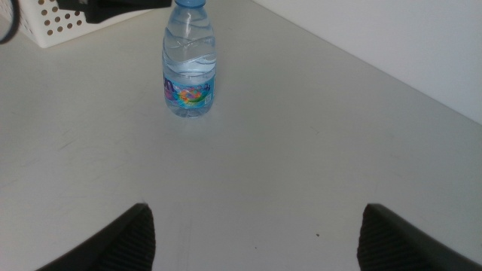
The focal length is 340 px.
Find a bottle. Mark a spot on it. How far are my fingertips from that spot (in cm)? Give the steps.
Where the fingertips would meet: at (259, 225), depth ≈ 11.9 cm
Bottle: at (190, 41), depth ≈ 38.1 cm
Forward = object depth - fingertip depth = 38.1 - 11.9 = 26.2 cm
Right of the fingertips ≈ -6.3 cm
Down from the fingertips ≈ -13.5 cm
Straight-line distance = √(forward² + right² + down²) = √(26.2² + (-6.3)² + (-13.5)²) = 30.1 cm
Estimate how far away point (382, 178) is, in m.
0.428
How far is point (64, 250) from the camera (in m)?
0.321
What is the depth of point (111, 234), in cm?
9.2
